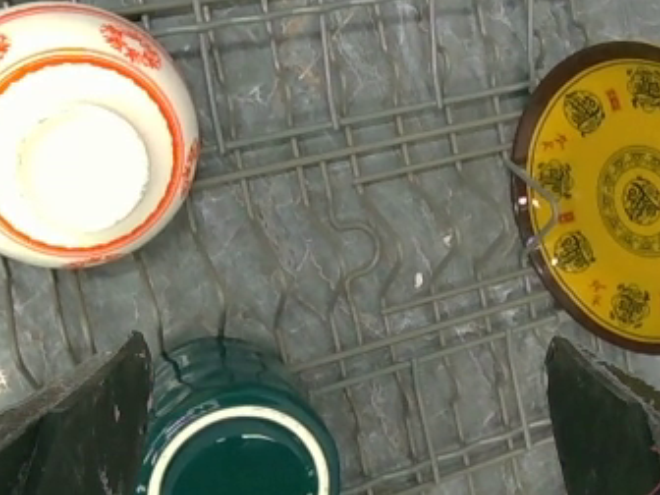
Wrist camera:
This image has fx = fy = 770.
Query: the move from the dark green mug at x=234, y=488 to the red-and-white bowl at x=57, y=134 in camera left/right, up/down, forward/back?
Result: 6.3 cm left / 13.2 cm up / 1.2 cm back
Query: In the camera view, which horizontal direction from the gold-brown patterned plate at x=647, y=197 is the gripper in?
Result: left
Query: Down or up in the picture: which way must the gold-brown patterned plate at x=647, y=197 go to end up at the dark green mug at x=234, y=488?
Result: down
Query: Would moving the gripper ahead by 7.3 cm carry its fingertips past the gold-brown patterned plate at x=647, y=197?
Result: no
